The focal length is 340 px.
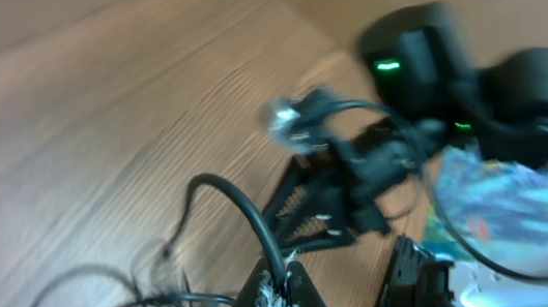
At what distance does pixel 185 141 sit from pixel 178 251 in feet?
0.63

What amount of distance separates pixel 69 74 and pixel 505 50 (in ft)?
2.94

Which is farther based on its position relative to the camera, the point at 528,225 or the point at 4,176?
the point at 528,225

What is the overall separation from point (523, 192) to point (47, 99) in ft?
3.89

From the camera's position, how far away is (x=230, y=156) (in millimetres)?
618

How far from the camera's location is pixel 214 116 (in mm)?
646

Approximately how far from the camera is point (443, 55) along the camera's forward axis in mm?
232

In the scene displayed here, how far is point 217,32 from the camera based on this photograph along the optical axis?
2.491 ft

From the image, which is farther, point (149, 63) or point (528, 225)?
point (528, 225)

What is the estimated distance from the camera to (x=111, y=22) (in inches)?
25.55

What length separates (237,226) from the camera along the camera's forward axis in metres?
0.56

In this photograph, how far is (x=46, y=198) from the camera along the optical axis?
0.46m

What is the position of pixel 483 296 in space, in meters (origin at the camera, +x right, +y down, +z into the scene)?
(0.270, 0.184, 0.420)

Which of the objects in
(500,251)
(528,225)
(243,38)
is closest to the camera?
(243,38)

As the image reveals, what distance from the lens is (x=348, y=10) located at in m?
0.88

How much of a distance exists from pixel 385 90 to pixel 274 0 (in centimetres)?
75.9

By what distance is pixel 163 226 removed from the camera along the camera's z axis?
20.00 inches

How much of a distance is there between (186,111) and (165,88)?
5.9 cm

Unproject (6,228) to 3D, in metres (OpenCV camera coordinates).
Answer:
(-0.334, 0.095, 0.426)

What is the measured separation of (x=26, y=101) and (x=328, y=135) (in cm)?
49.0

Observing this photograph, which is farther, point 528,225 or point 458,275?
point 528,225

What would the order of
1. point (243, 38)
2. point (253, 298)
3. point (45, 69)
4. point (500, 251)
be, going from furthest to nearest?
point (500, 251), point (243, 38), point (45, 69), point (253, 298)

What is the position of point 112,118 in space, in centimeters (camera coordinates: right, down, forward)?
(-26.3, -5.7, 55.6)
